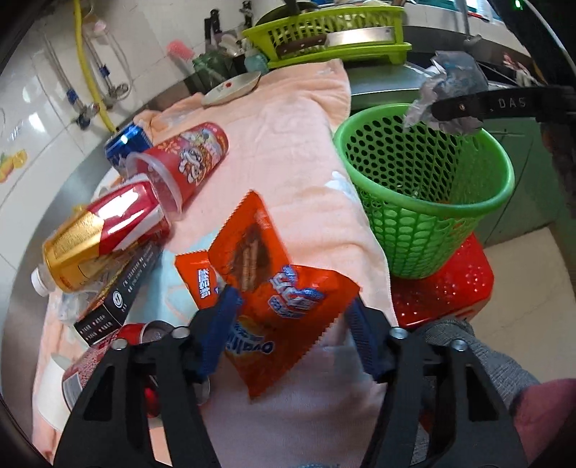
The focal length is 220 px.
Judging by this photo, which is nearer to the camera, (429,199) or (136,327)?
(136,327)

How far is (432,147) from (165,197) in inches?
17.32

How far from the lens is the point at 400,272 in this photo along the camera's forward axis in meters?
0.359

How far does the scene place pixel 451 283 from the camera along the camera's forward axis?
0.348 m

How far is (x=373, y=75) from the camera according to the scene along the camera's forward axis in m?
0.377

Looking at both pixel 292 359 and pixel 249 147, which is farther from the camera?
pixel 249 147

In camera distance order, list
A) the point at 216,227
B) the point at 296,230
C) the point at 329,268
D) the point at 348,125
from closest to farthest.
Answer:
the point at 329,268, the point at 296,230, the point at 216,227, the point at 348,125

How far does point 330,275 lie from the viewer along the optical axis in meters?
0.091

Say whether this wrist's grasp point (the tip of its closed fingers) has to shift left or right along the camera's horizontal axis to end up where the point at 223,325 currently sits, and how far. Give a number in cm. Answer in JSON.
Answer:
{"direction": "left", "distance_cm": 2.9}

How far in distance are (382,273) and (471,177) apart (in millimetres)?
305

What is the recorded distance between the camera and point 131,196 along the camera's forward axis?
0.523 ft

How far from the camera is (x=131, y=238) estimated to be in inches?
6.34

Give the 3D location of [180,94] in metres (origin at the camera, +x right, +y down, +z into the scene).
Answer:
(-0.342, -0.434, 0.534)

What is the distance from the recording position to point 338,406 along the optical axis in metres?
0.087

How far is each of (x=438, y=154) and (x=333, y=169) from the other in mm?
295

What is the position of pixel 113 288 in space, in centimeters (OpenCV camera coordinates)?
(-10.9, 3.4, 10.2)

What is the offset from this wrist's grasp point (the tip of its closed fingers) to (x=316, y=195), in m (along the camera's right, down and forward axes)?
(0.023, -0.066, 0.051)

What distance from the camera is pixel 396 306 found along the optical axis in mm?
364

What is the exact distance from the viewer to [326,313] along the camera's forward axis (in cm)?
9.2

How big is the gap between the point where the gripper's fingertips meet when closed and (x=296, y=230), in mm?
51

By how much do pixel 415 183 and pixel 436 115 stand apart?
1.018ft

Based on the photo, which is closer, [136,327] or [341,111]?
[136,327]

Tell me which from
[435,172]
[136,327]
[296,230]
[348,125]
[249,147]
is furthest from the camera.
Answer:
[435,172]

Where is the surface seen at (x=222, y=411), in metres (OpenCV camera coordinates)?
(-0.041, 0.108, 0.097)

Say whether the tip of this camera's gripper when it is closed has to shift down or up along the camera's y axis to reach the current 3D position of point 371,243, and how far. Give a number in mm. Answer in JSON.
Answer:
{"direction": "up", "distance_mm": 27}

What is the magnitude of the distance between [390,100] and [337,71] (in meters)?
0.142

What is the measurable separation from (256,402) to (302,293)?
2.93 inches
